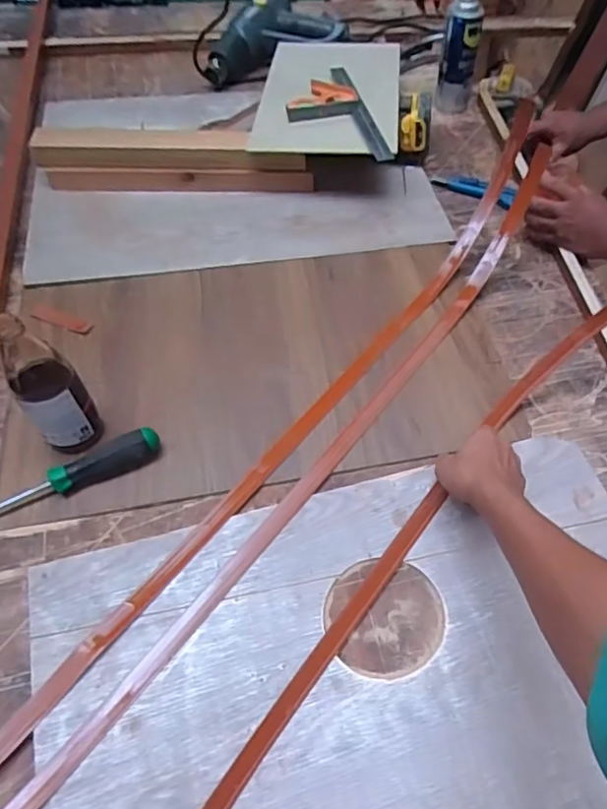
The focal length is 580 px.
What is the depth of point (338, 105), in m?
0.875
